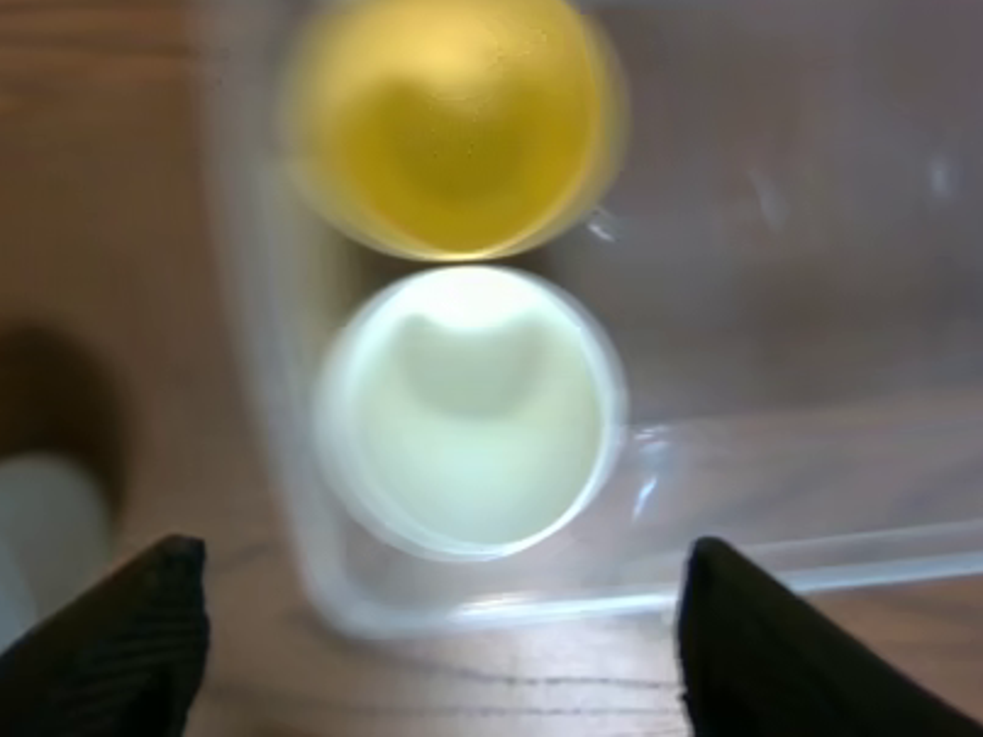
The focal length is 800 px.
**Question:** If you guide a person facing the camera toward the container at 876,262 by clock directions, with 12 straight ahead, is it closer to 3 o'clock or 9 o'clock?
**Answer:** 9 o'clock

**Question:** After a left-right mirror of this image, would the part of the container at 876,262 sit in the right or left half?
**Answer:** left

